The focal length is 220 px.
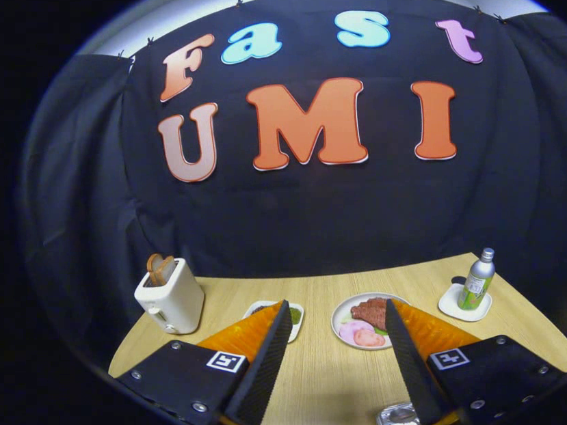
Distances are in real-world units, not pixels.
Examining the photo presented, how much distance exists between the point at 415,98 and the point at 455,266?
2.160 ft

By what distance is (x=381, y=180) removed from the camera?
646 millimetres

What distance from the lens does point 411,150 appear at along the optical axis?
585mm

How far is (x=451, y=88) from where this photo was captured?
462mm

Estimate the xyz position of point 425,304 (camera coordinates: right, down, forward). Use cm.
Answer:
(35.5, 28.6, 45.6)

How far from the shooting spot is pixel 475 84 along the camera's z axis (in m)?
0.425

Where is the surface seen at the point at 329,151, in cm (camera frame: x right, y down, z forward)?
(13.4, -21.5, 65.2)

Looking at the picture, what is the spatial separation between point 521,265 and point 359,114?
3.621ft

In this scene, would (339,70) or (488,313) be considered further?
(339,70)

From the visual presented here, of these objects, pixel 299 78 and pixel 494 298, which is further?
pixel 299 78

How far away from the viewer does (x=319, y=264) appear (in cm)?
82.0

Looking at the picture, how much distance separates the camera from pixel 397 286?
0.568 m

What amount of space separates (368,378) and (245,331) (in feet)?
1.270

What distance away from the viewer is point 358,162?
2.109ft

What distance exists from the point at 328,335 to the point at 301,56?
36.32 inches

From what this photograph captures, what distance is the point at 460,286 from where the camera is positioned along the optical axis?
1.491ft

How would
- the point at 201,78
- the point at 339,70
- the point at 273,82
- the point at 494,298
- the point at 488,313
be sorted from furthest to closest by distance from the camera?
the point at 201,78 > the point at 273,82 > the point at 339,70 > the point at 494,298 > the point at 488,313

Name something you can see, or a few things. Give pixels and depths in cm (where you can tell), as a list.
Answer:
- smaller white dish [298, 326]: 48.1 cm
- wooden table [332, 374]: 33.0 cm
- white coaster [457, 310]: 38.2 cm
- round white plate [340, 317]: 49.3 cm
- small clear container [400, 421]
- white toaster [169, 296]: 45.5 cm
